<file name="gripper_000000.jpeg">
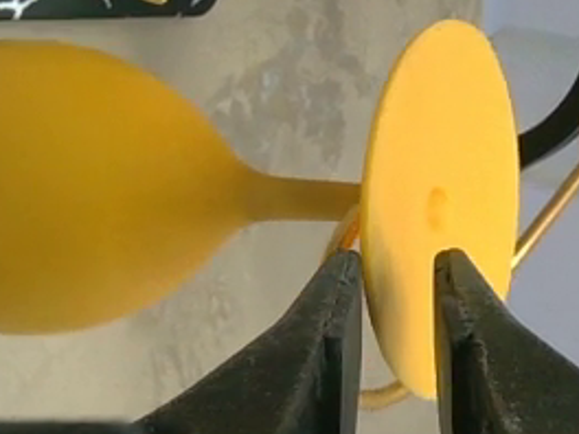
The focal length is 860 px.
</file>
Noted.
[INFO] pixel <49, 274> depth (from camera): 205 millimetres
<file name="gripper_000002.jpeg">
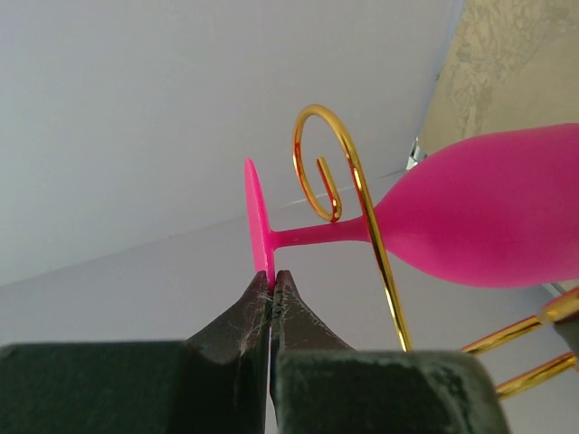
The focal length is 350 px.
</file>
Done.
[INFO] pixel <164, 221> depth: 475 millimetres
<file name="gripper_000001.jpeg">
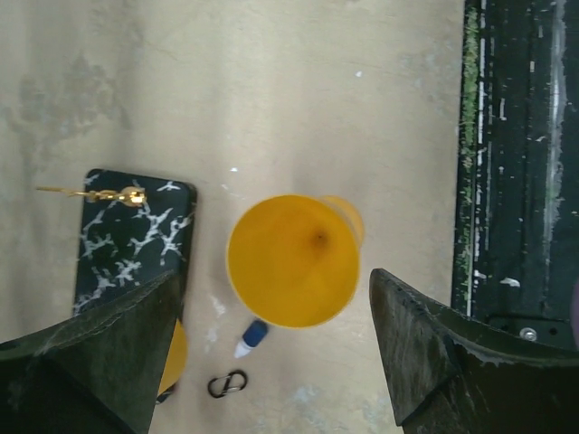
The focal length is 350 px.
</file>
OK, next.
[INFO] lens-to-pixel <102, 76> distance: 423 millimetres
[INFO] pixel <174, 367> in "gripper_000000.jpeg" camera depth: 529 millimetres
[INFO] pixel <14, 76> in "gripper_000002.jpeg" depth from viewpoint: 300 millimetres
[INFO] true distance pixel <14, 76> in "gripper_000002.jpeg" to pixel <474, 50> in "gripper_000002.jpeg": 466 millimetres
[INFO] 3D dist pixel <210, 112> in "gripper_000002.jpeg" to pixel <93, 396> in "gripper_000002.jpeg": 395 millimetres
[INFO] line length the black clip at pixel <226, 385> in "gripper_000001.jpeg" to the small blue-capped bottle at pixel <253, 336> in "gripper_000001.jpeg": 79 millimetres
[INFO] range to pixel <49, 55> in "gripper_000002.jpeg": 299 millimetres
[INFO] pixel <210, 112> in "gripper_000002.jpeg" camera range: 393 millimetres
